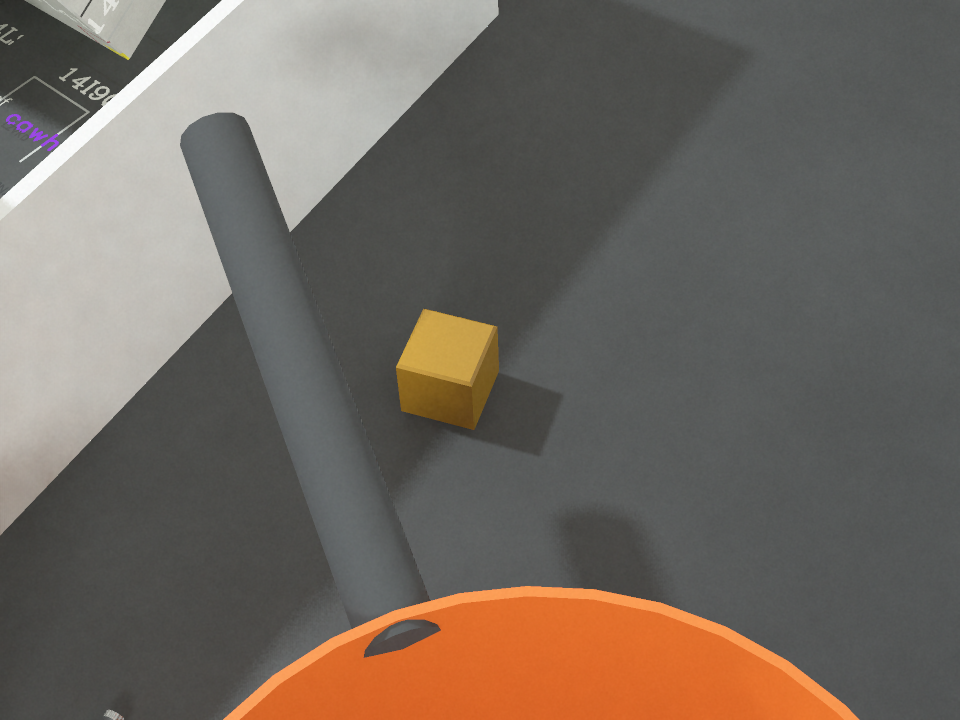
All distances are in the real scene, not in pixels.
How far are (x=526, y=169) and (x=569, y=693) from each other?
27.6 centimetres

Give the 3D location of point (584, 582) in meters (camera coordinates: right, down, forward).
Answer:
(0.036, 0.076, 0.544)

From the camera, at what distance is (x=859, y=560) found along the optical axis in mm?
546

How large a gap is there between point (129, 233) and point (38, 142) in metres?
0.122

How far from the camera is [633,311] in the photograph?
0.616m

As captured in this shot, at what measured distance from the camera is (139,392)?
60.0 centimetres

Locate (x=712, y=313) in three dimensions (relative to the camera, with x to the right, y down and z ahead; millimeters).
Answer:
(89, -18, 614)

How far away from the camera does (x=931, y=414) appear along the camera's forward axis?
0.582m

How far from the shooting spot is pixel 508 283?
62.7cm

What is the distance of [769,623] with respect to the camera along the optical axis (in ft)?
1.747

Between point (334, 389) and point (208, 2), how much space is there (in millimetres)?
317

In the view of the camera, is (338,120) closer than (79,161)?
No

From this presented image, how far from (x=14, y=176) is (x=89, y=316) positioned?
0.376 feet

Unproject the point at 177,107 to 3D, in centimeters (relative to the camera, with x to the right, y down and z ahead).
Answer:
(-10.3, -8.6, 54.5)

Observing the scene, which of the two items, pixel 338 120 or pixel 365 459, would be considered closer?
pixel 365 459

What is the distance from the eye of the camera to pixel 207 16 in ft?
1.796

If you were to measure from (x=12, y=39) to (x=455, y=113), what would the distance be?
7.62 inches

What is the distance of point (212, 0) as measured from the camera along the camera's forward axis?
0.701 metres

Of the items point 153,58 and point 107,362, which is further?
point 153,58

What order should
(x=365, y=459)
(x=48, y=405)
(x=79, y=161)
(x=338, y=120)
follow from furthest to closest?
1. (x=338, y=120)
2. (x=48, y=405)
3. (x=79, y=161)
4. (x=365, y=459)

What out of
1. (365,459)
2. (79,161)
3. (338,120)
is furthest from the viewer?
(338,120)

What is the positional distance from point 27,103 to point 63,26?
4.8cm

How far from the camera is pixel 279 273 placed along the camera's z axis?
45.6 centimetres
